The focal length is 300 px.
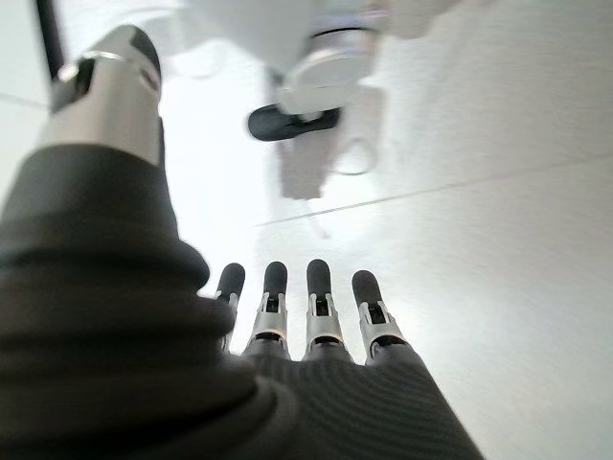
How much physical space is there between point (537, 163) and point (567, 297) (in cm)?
27.1

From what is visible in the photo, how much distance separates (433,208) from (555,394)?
0.458 metres

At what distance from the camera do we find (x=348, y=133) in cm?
58.4

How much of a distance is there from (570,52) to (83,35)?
89.1 cm

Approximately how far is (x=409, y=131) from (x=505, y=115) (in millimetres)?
167

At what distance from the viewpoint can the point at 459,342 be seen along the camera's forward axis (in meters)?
0.623

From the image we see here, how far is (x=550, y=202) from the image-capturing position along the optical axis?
0.574 m

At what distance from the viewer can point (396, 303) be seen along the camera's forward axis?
2.032ft

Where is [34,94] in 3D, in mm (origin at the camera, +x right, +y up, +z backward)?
(-417, 199, -517)

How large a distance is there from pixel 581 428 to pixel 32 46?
1279 millimetres

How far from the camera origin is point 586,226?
57.6cm

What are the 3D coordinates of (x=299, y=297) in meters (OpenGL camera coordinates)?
(0.031, -0.176, -0.625)

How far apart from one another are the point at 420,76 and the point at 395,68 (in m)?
0.049

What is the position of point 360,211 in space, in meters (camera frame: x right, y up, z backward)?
(0.153, 0.004, -0.601)

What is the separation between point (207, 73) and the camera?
58.6 centimetres

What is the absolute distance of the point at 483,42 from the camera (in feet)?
1.786

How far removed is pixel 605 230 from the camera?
1.884 feet

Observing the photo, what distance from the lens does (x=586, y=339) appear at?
60.6cm
